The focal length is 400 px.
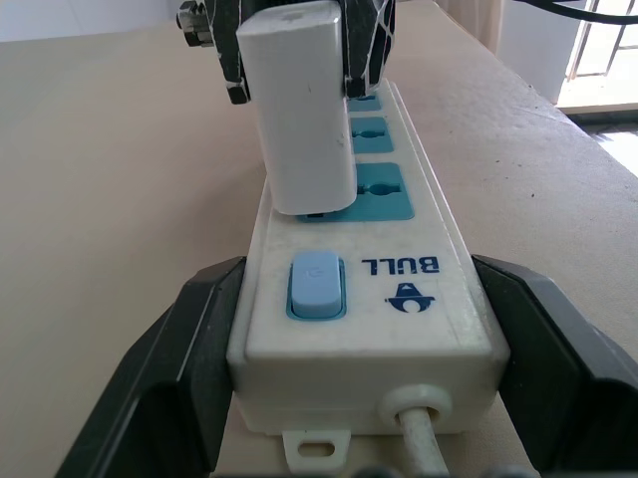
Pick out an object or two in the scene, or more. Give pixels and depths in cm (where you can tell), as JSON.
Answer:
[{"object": "power strip", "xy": [364, 298], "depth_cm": 8.6}, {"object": "white cord", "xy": [419, 439]}, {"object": "pale blue rocker switch", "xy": [316, 285], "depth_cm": 8.5}, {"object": "charger", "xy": [300, 109], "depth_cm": 8.8}]

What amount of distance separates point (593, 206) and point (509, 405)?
12.0 cm

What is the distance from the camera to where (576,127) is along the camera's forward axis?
0.213 m

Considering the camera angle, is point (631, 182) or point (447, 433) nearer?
point (447, 433)

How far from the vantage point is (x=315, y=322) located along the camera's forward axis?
0.264ft

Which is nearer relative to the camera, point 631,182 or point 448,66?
point 631,182

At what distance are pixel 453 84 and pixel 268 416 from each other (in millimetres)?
269

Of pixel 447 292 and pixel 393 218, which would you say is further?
pixel 393 218

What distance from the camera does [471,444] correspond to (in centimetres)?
9.4

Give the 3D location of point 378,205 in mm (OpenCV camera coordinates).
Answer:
(17, -10, 115)

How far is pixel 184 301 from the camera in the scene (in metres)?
0.079

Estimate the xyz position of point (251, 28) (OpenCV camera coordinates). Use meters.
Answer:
(-0.014, -0.045, 0.082)

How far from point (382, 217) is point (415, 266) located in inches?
0.85

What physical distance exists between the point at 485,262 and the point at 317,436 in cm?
5.8

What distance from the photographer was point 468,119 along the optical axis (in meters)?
0.235

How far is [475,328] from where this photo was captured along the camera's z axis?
0.258 ft

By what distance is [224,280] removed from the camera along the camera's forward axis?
0.088 m

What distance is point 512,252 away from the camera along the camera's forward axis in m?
0.144
